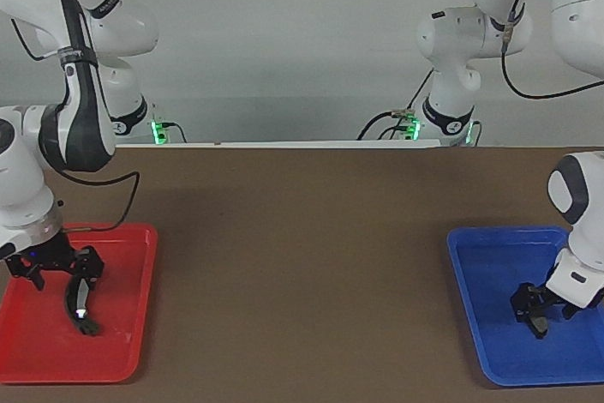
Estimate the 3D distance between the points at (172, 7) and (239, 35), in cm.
22.0
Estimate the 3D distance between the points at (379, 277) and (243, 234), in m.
0.293
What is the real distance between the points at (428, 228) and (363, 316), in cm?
26.0
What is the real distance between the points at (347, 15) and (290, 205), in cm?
84.4
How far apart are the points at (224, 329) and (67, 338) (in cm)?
28.2
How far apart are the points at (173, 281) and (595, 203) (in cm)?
72.5
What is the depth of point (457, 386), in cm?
91.3
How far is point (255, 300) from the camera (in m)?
1.002
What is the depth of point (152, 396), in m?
0.892
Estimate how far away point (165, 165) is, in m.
1.202
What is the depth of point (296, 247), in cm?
107.6
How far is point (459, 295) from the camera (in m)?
1.006
